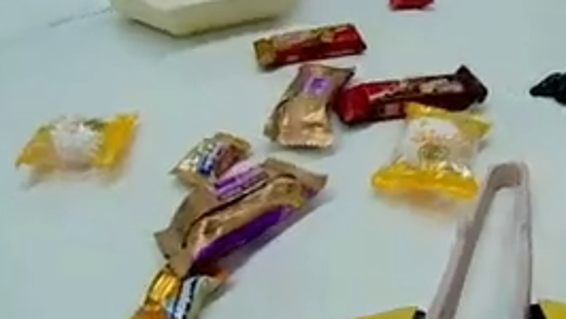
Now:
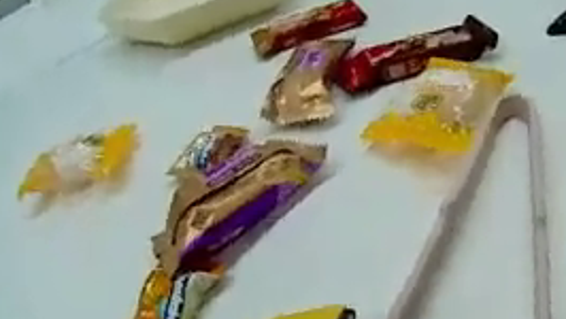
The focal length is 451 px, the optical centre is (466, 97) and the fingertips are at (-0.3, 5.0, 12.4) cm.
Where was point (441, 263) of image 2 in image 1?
[453, 308]
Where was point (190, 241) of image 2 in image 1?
[201, 248]
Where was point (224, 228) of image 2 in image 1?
[229, 239]
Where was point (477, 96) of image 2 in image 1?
[462, 146]
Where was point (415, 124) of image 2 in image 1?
[409, 168]
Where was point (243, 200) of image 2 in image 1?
[250, 217]
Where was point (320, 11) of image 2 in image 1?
[323, 32]
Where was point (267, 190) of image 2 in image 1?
[271, 209]
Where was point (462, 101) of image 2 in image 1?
[451, 150]
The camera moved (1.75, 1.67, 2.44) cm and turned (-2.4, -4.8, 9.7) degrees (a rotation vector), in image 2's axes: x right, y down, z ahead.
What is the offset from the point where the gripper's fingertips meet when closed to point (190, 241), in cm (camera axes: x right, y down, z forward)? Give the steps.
Match in image 1: (201, 248)
Lens distortion: too large to triangulate
Estimated depth ≈ 13.0 cm
Right of the camera ≈ -9.6 cm
Down from the camera ≈ 5.0 cm
Offset = (right, down, depth) - fingertips = (-9.6, 5.0, 13.0) - (-0.3, 5.0, 12.4) = (-9.3, 0.0, 0.6) cm
Between the fingers? no
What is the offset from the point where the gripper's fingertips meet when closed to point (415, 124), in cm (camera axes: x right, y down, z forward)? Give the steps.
Match in image 1: (409, 168)
Lens distortion: small
Corrected for the turn = (409, 168) rotated by (2.4, 4.8, -9.7) degrees = (458, 154)
Shift in x = 458 - 415 = 43 px
Pixels from centre = 458 - 466 = -8 px
Depth = (focal length * move right - pixels from centre * move ahead) / shift = (451 * 1.75 - (-8) * 2.44) / 43 = (789.25 - (-19.52)) / 43 = 808.77 / 43 = 18.8 cm
Right of the camera = (x - centre x) * depth / focal length = (415 - 466) * 18.8 / 451 = -2.1 cm
Down from the camera = (y - centre y) * depth / focal length = (124 - 97) * 18.8 / 451 = 1.1 cm
Offset = (right, down, depth) - fingertips = (-2.1, 1.1, 18.8) - (-0.3, 5.0, 12.4) = (-1.8, -3.9, 6.4) cm
Between the fingers? no
